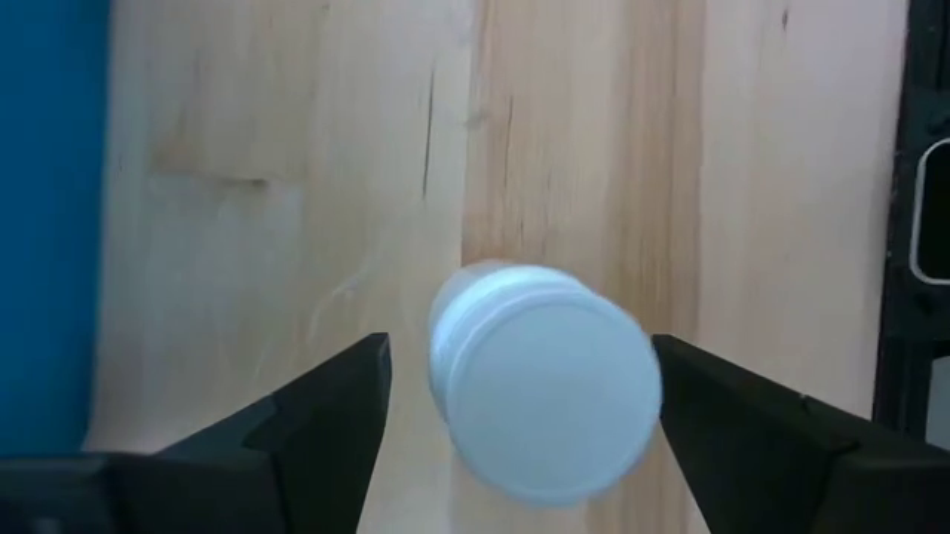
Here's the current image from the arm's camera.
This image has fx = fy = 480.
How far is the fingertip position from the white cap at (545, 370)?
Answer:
about 3.3 centimeters
